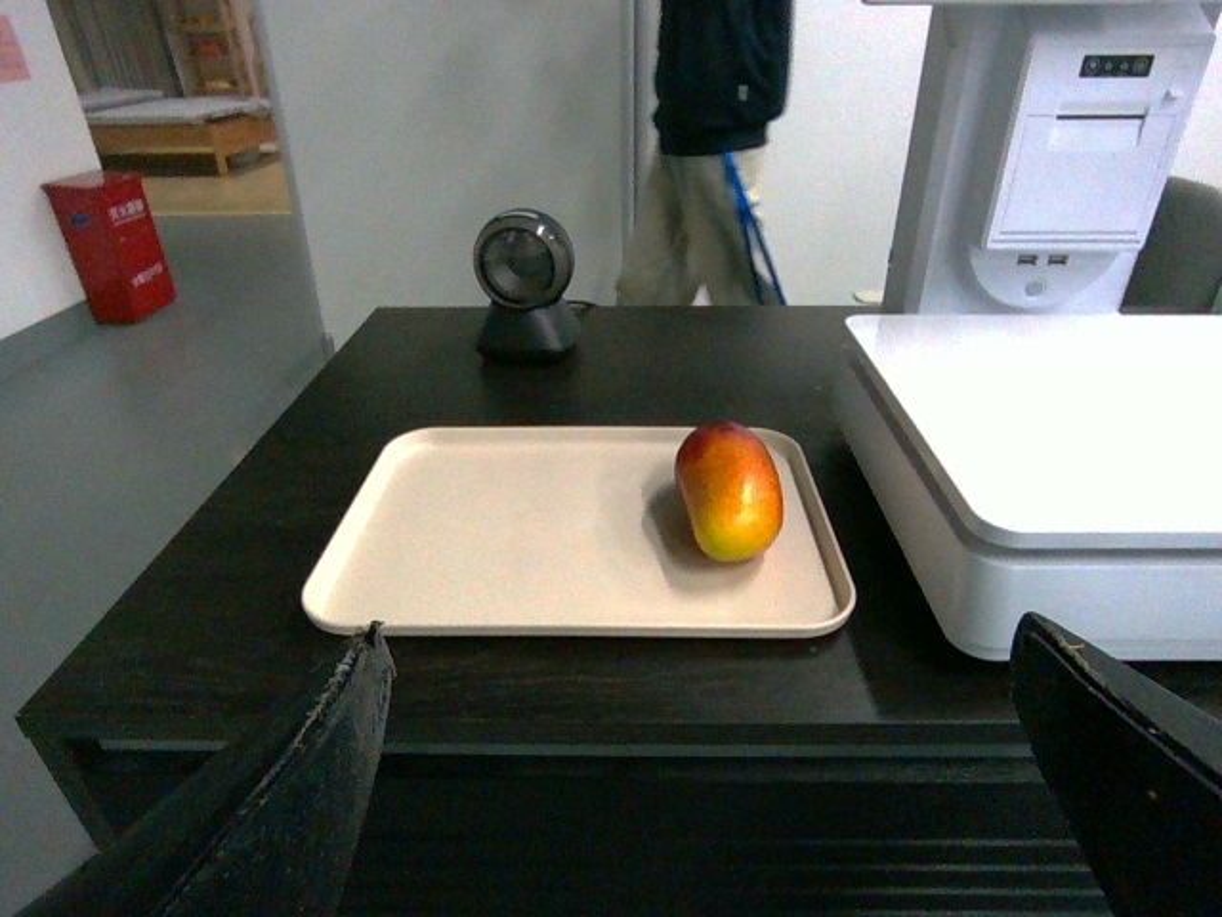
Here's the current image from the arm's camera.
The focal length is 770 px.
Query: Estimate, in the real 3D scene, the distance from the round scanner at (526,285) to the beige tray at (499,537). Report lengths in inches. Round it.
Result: 12 in
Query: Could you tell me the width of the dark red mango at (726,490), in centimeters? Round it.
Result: It's about 6 cm across.
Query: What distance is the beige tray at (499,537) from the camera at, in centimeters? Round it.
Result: Its depth is about 49 cm.
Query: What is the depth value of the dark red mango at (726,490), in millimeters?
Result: I'd estimate 440 mm.
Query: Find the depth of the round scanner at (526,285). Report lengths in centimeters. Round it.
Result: Roughly 71 cm.
